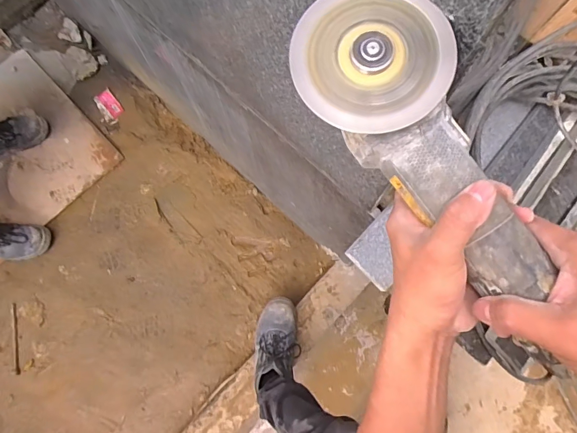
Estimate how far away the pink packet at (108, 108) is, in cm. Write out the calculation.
Edges: (99, 93), (117, 121)
Physical size ≈ 11.9 cm
Size in the image = √((117 − 99)² + (121 − 93)²) = 33 px
Focal length ≈ 390 px
Depth = focal length × physical size ÷ size in the image = 390 × 11.9 ÷ 33 = 140.6 cm
